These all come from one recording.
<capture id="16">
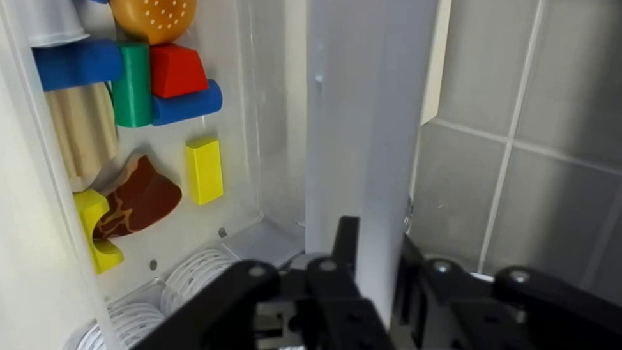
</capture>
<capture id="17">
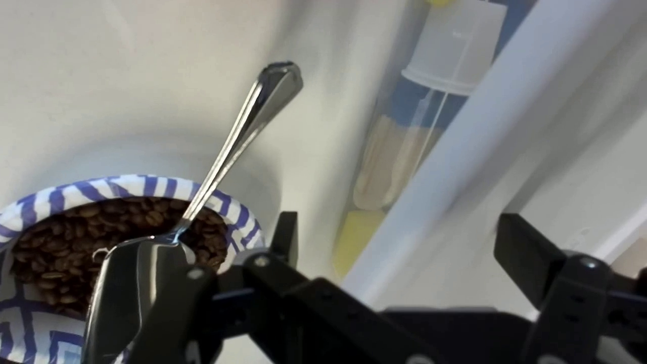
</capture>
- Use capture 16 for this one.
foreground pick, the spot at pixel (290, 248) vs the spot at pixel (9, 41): the spot at pixel (9, 41)
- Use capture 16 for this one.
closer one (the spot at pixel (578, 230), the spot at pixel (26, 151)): the spot at pixel (26, 151)
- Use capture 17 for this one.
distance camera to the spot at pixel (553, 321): 3 inches
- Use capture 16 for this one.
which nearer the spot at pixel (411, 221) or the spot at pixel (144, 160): the spot at pixel (144, 160)
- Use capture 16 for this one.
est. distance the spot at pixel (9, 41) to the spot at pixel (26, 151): 3 inches
